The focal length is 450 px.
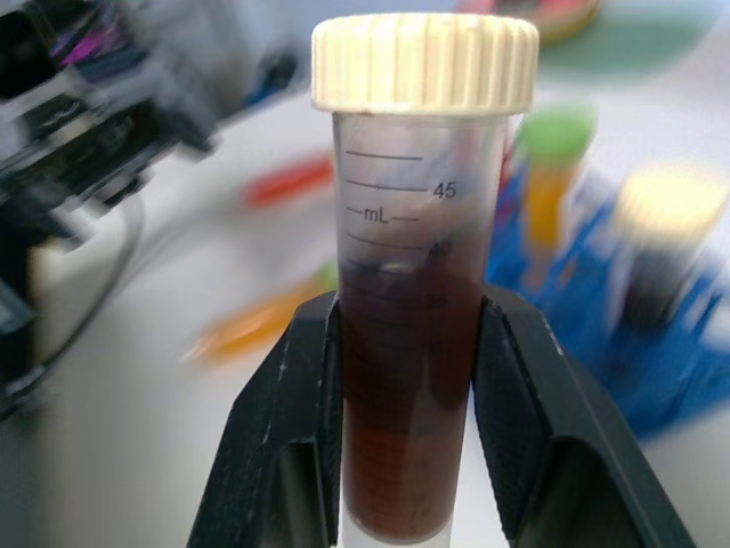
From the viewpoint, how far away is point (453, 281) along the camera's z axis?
74 mm

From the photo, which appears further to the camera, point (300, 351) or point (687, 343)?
point (687, 343)

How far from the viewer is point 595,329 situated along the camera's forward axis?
209mm

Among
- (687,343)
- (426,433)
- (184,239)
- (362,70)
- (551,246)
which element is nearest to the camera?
(362,70)

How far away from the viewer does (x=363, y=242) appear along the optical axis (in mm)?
73

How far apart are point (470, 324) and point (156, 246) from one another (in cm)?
42.7

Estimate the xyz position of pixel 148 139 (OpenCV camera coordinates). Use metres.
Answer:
(-0.112, -0.071, 0.239)

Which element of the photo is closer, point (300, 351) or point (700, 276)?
point (300, 351)

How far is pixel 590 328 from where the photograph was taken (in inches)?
8.24

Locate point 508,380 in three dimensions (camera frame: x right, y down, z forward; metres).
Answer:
(0.023, 0.017, 0.070)

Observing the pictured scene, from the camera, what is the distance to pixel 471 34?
60 millimetres

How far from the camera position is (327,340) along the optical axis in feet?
0.246

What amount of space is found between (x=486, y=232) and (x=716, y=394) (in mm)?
211

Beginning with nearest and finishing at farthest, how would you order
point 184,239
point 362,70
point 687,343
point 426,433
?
point 362,70 < point 426,433 < point 687,343 < point 184,239

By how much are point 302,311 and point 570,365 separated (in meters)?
0.045

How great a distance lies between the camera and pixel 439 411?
0.275ft

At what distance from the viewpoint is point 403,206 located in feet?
0.225

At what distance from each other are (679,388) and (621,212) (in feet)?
0.313

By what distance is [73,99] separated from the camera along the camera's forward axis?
21.2cm

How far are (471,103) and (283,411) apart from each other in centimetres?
5.0

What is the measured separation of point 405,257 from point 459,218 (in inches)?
0.41

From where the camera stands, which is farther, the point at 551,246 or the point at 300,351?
the point at 551,246

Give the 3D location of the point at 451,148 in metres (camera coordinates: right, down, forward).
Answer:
(0.014, -0.018, 0.066)
